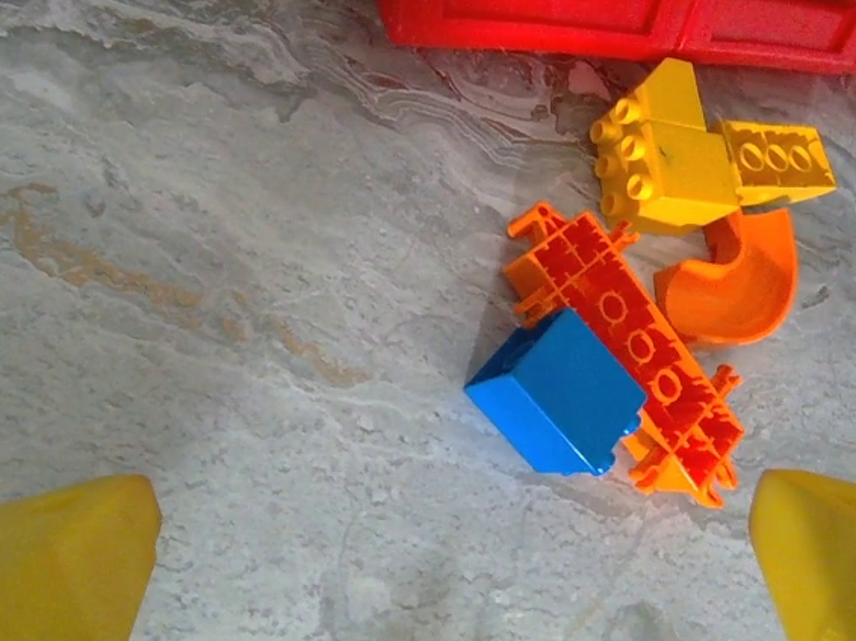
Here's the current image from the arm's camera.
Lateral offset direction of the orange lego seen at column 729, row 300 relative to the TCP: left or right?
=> right
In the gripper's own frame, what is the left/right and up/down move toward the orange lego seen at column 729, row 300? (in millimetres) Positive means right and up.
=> 112, -35
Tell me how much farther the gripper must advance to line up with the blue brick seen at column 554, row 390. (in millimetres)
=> 72
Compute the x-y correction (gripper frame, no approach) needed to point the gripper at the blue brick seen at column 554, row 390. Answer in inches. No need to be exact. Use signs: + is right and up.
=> 1, -1
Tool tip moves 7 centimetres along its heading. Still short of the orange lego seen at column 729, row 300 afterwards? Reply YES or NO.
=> YES
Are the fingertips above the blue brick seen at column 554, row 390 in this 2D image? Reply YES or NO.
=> NO
